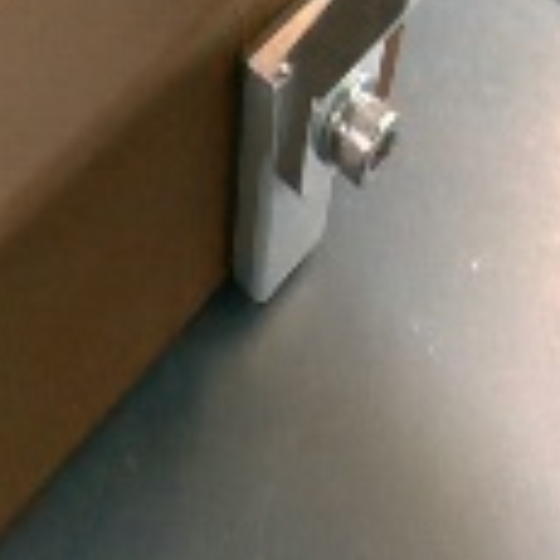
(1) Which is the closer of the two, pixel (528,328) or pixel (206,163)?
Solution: Pixel (206,163)
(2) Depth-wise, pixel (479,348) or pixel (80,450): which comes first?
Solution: Pixel (80,450)
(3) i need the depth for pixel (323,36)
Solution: About 12.1 cm
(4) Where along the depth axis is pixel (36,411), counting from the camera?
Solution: About 11.6 cm
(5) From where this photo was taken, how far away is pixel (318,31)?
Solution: About 12.1 cm
